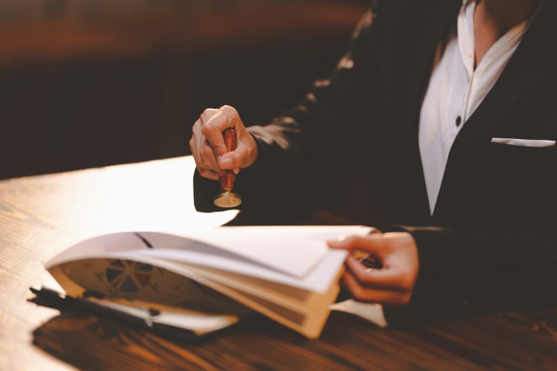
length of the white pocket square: 3 inches
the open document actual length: 11 inches
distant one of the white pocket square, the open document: the white pocket square
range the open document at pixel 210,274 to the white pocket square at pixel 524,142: 20 inches
